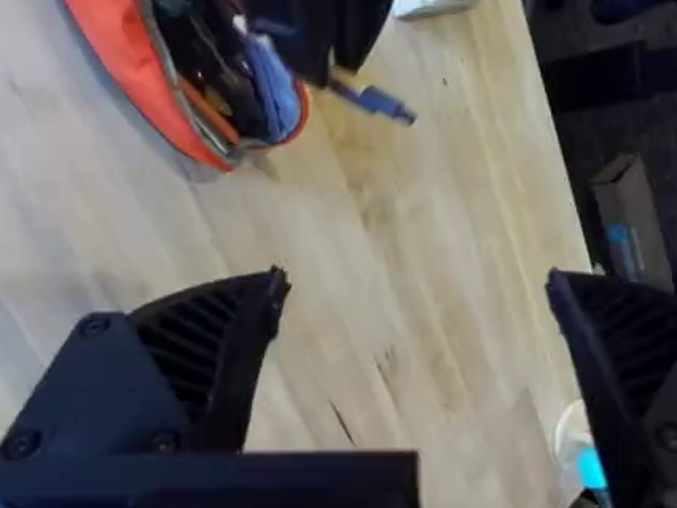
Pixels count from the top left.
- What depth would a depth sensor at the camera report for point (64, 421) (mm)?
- about 122 mm
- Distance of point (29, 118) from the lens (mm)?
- about 426 mm
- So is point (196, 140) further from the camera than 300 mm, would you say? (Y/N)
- Y
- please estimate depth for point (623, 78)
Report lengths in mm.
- about 1506 mm
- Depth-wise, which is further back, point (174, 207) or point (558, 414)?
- point (558, 414)
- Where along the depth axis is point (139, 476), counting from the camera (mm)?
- about 104 mm
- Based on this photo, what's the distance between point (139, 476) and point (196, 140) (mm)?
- about 359 mm
